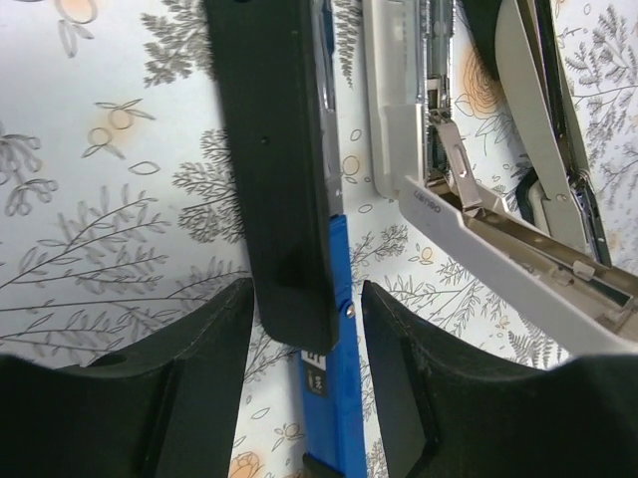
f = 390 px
Which one is more in the foreground, the surface at 112,154 or the surface at 506,327?
a. the surface at 112,154
b. the surface at 506,327
a
If I'm looking through this camera, how far away is the surface at 316,437?
a. 191 millimeters
b. 132 millimeters
a
How far from the camera would you say the surface at 179,117 is?
a. 139 millimeters
b. 41 millimeters
c. 75 millimeters
d. 22 millimeters
a
At what distance from the camera does the surface at 353,354 appear?
a. 97 millimeters
b. 172 millimeters
b
